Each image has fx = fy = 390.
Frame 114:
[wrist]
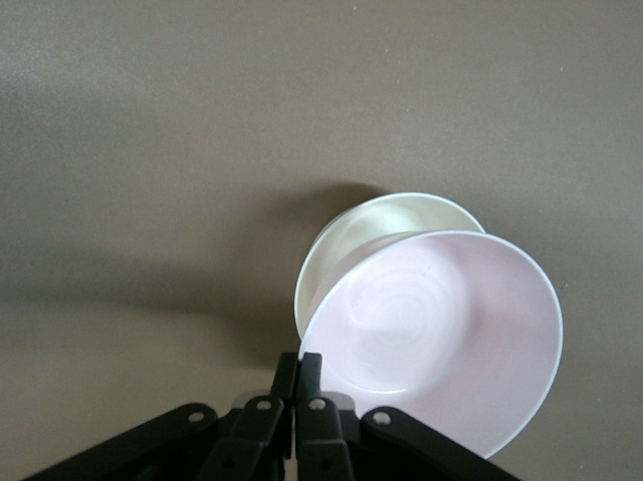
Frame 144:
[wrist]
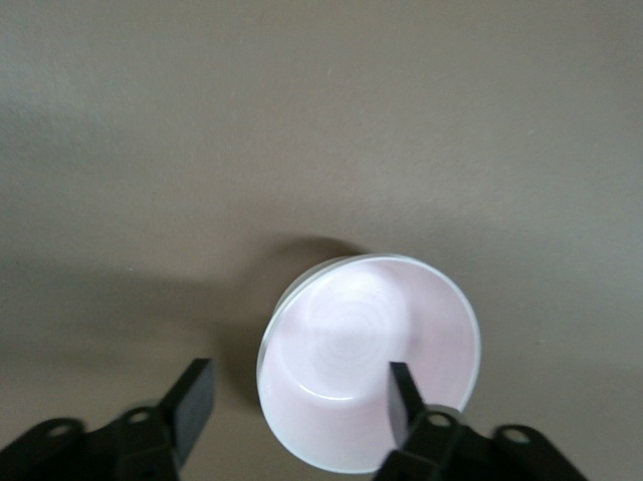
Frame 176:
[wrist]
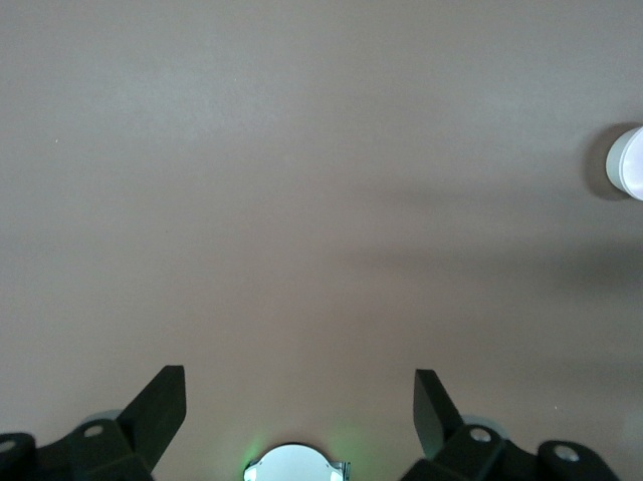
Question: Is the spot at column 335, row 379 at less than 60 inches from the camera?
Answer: yes

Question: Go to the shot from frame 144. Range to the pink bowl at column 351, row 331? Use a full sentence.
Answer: The depth of the pink bowl at column 351, row 331 is 8.7 inches.

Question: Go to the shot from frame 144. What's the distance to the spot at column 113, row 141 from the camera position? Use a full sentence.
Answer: The range from the camera to the spot at column 113, row 141 is 7.4 inches.

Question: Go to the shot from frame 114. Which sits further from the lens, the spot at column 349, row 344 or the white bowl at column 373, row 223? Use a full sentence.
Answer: Of the pair the white bowl at column 373, row 223 and the spot at column 349, row 344, the one farther out is the white bowl at column 373, row 223.

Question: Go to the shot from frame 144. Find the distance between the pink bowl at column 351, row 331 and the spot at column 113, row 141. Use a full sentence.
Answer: The spot at column 113, row 141 lies at a distance from the pink bowl at column 351, row 331 of about 6.2 inches.

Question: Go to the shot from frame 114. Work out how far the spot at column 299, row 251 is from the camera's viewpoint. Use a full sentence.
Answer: Judging by eye, the spot at column 299, row 251 is 9.3 inches from the camera.

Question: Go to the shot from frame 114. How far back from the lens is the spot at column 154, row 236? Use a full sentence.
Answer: The camera depth at the spot at column 154, row 236 is 8.6 inches.

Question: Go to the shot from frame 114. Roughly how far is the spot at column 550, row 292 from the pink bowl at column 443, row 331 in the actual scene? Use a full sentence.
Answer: In the real scene, the spot at column 550, row 292 and the pink bowl at column 443, row 331 are separated by 2.4 inches, point to point.

